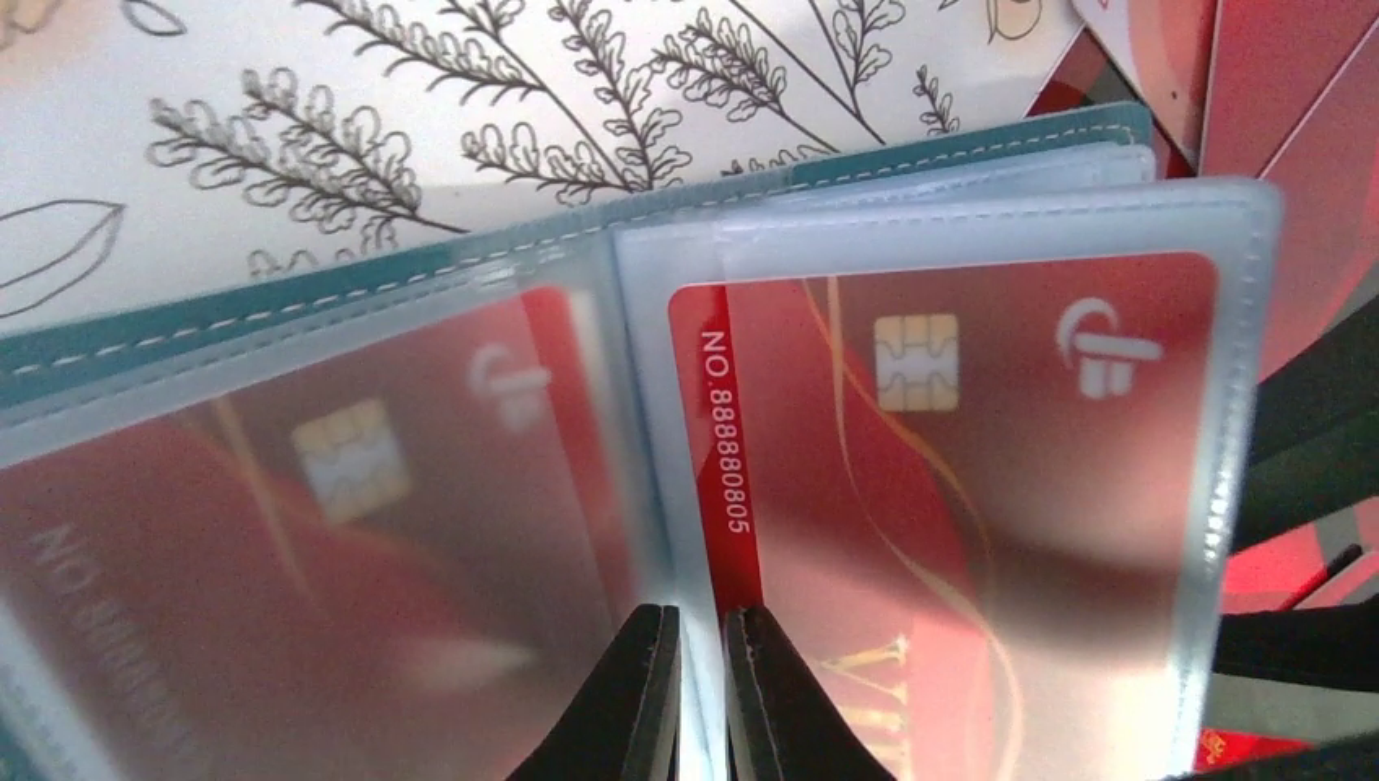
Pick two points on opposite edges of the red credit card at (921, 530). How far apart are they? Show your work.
Real size ≈ 5.5 cm
Endpoints: (707, 544), (1186, 514)
Apparent size = √((1186 − 707)² + (544 − 514)²) = 480 px
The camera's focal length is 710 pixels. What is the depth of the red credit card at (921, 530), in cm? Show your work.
Depth = focal length × real size / apparent size = 710 × 5.5 / 480 = 8.1 cm
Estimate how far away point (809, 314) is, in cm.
7.7
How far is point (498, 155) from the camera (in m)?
0.08
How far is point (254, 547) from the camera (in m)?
0.06
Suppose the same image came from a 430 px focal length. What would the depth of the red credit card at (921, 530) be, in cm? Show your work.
Depth = focal length × real size / apparent size = 430 × 5.5 / 480 = 4.9 cm
